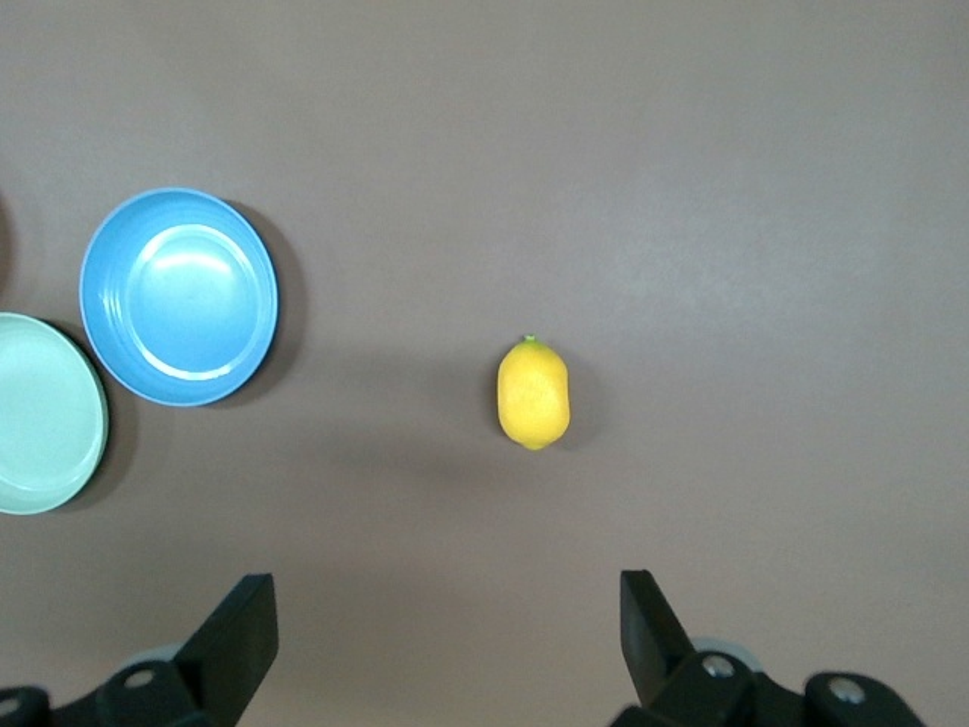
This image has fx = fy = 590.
Taking its longest dimension, the lemon measures about 9 cm.
Comparing the blue plate with the lemon, the nearer to the camera is the lemon.
The direct distance between the blue plate near (179, 296) and the lemon near (533, 394) works out to 35 cm.
